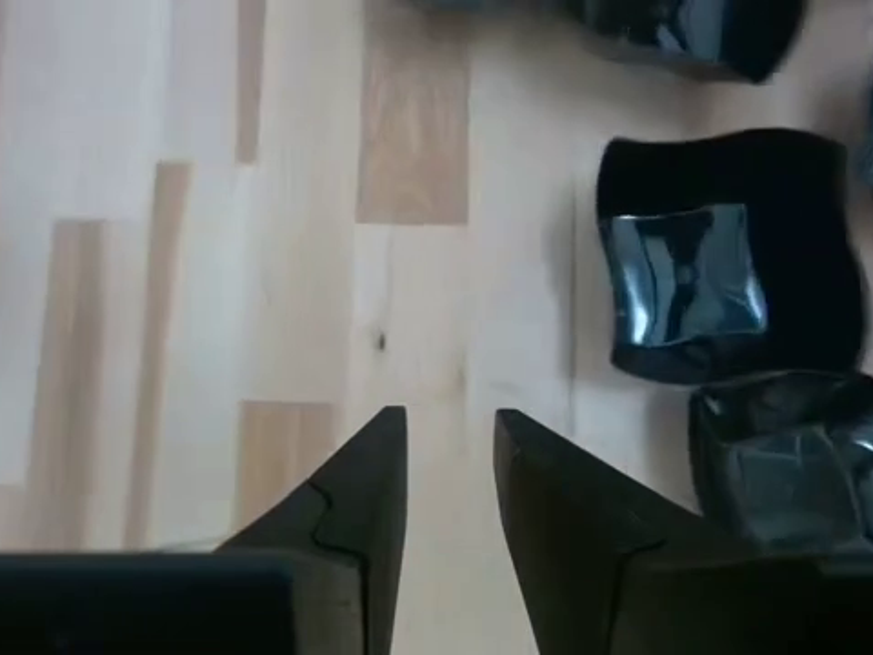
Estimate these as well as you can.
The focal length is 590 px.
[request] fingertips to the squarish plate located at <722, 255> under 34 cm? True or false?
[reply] true
